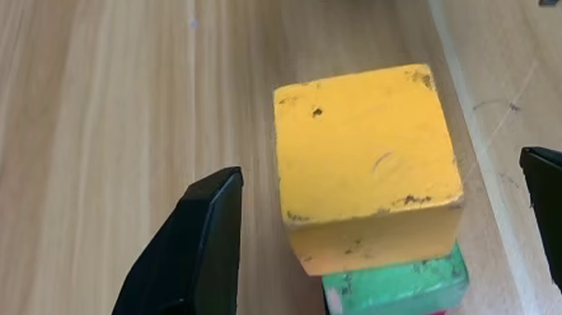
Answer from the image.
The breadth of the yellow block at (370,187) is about 39 mm.
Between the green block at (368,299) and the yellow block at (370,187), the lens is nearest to the yellow block.
